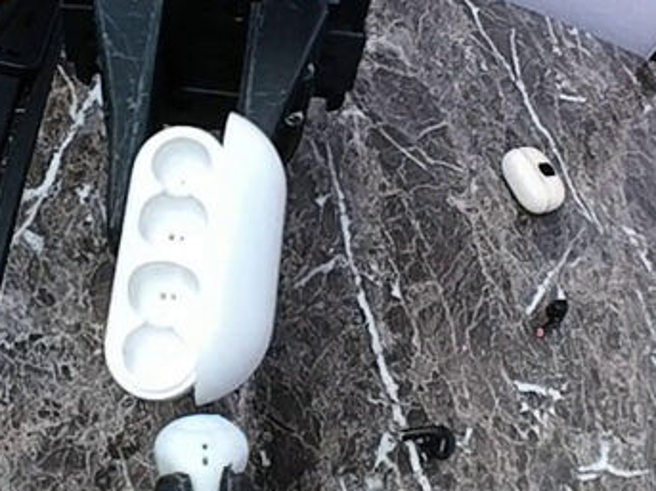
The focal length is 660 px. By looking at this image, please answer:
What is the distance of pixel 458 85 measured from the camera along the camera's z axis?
52.6cm

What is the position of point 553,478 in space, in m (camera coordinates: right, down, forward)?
(0.139, 0.141, 0.368)

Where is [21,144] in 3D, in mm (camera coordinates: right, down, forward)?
(-168, -54, 330)

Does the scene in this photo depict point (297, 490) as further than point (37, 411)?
Yes

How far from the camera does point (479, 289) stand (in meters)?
0.417

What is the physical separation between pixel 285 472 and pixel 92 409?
0.317 ft

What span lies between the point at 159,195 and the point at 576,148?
48.6 cm

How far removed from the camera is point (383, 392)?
0.350m

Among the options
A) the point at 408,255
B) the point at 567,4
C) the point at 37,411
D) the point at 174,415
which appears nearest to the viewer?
the point at 37,411

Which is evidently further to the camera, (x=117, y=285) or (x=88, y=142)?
(x=88, y=142)

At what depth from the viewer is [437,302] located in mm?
397

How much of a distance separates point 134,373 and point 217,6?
0.111m

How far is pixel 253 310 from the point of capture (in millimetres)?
133

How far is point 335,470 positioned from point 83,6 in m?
0.242

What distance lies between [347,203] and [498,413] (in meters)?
0.158

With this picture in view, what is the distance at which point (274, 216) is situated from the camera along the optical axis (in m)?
0.140

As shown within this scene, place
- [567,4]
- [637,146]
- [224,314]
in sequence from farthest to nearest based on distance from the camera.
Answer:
[567,4] → [637,146] → [224,314]

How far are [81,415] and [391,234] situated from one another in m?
0.217

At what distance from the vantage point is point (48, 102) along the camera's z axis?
351 mm

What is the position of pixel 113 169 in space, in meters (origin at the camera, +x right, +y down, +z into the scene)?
(-0.054, -0.019, 0.157)

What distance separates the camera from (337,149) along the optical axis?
42.8 cm

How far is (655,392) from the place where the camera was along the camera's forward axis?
1.451 ft

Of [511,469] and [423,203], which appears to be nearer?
[511,469]
